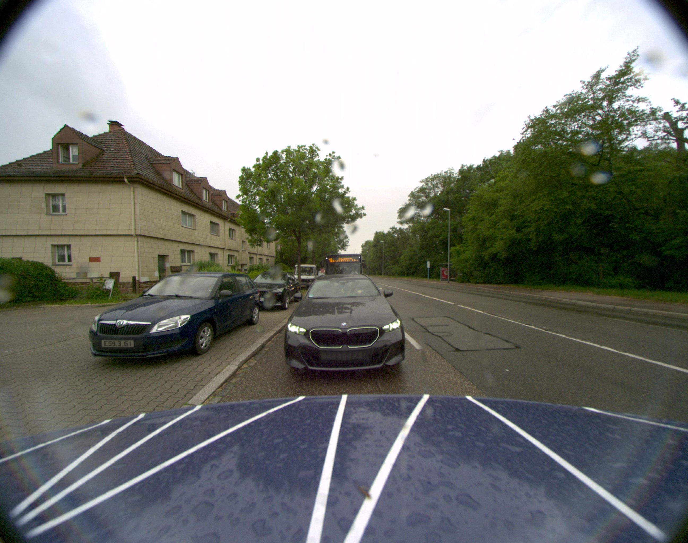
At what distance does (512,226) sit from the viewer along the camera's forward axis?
22.2 meters

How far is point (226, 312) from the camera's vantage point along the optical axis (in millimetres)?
5086

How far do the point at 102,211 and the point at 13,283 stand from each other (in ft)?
15.3

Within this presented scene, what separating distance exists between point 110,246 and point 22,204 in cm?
468

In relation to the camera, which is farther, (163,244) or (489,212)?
(489,212)

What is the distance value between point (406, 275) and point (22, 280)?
5815cm

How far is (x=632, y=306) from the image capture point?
34.8ft

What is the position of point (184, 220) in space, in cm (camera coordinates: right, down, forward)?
(-1134, -379, 1706)

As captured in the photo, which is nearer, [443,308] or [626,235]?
[443,308]

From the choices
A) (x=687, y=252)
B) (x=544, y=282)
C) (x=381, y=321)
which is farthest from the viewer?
(x=544, y=282)

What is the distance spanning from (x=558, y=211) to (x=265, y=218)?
55.4 ft

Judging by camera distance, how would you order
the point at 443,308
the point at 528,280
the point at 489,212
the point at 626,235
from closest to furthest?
the point at 443,308 < the point at 626,235 < the point at 528,280 < the point at 489,212

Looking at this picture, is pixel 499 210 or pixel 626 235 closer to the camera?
pixel 626 235

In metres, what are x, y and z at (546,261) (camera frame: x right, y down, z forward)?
(17.17, -1.07, 20.64)

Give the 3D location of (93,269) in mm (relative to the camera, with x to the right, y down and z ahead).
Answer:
(-13417, -265, 12874)

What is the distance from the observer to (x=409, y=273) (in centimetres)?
5913

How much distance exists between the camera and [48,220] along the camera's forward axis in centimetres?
1253

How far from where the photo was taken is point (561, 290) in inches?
685

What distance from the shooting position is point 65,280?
12.8 metres

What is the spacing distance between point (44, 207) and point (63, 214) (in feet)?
2.37

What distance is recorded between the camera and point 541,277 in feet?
69.2

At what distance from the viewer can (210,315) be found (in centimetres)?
455

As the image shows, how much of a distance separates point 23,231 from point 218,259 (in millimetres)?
10597
